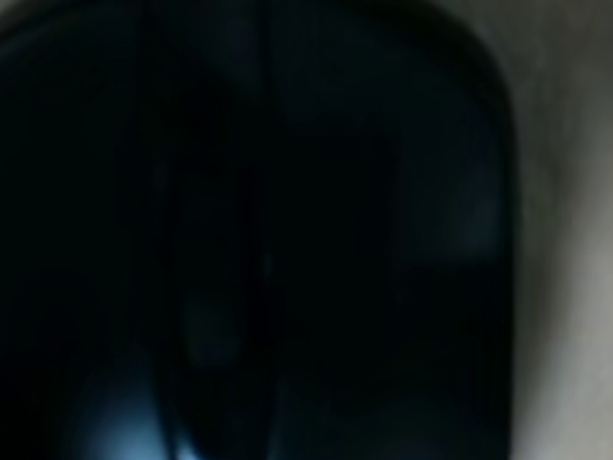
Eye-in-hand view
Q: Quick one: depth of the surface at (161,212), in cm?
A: 11 cm
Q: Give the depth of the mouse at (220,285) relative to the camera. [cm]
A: 11 cm
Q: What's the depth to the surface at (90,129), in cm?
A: 11 cm
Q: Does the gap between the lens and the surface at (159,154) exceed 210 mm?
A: no
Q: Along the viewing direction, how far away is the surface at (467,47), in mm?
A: 113 mm
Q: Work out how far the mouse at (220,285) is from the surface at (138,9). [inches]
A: 1 in
